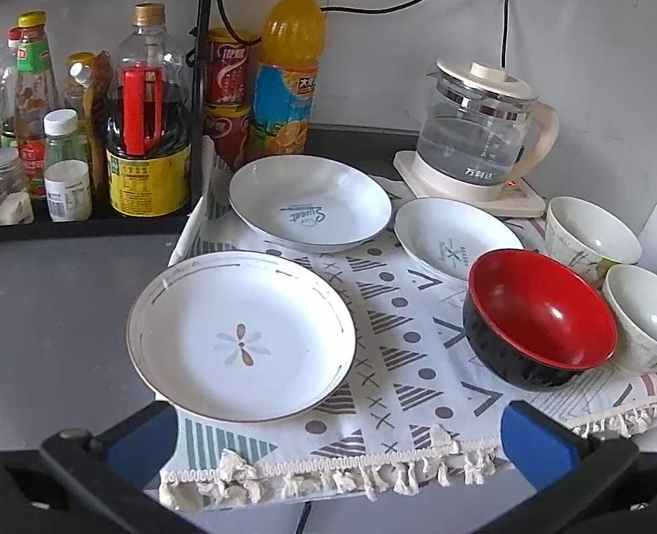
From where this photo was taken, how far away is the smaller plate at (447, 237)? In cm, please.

64.7 cm

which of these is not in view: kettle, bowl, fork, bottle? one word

Fork

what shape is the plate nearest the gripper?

It is round.

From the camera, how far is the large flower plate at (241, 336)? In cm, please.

45.6 cm

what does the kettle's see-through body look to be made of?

It looks like clear glass.

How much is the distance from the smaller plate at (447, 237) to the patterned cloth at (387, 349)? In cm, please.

22.9 cm

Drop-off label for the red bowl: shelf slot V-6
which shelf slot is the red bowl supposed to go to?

Shelf slot V-6

